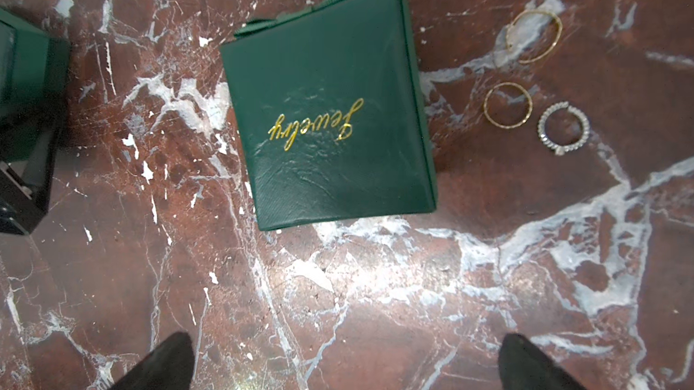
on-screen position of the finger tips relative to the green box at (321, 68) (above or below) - below
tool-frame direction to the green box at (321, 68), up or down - up
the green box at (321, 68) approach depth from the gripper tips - 2.7 in
